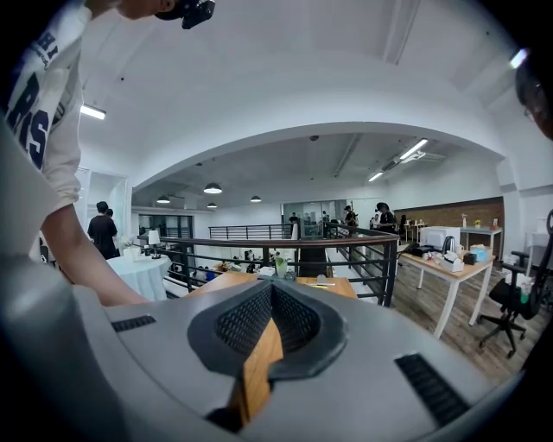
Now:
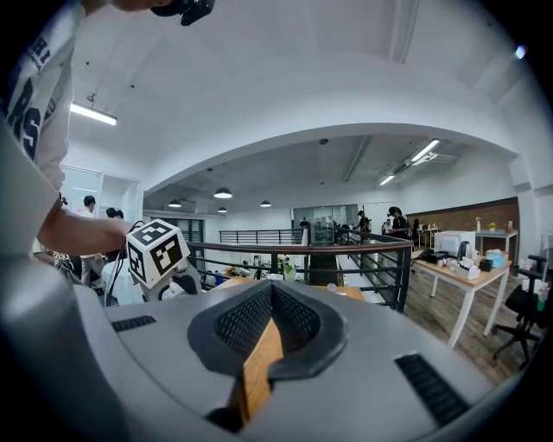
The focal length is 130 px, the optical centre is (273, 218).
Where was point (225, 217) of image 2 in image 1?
[215, 212]
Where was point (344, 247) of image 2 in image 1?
[333, 240]
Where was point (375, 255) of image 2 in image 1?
[363, 249]
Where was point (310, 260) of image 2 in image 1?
[300, 253]
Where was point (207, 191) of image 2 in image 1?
[197, 186]
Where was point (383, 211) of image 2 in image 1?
[371, 206]
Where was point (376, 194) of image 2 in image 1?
[364, 190]
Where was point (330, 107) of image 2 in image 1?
[321, 105]
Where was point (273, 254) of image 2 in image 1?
[264, 248]
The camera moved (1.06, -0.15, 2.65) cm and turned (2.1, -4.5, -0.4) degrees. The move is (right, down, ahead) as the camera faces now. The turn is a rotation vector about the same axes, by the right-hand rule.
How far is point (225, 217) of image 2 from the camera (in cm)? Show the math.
Same point in image 1: (215, 212)
Lens distortion: small
With the camera's turn undone = (215, 212) rotated by (-2.1, 4.5, 0.4) degrees = (227, 217)
Disparity in x = 227 - 225 = 2 px, too small to triangulate
Depth ≈ 710.4 cm
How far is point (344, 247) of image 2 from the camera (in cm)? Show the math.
Same point in image 1: (333, 240)
Lens distortion: too large to triangulate
Depth ≈ 105.2 cm
